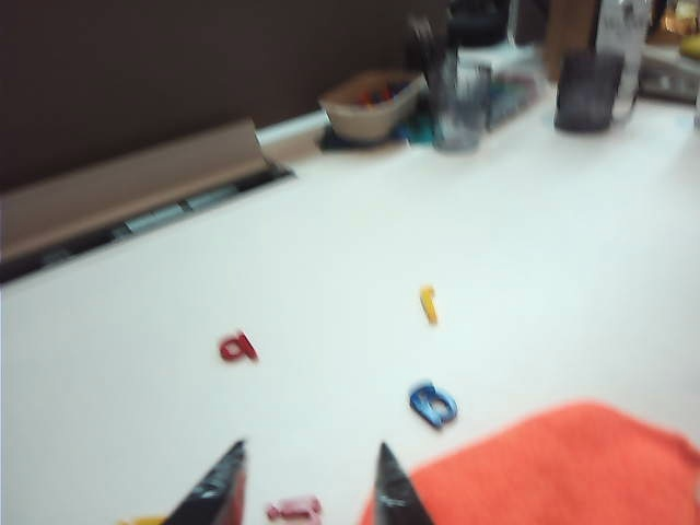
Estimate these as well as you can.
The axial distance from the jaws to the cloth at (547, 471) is 4.3 in.
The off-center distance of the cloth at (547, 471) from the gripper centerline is 4.1 in right.
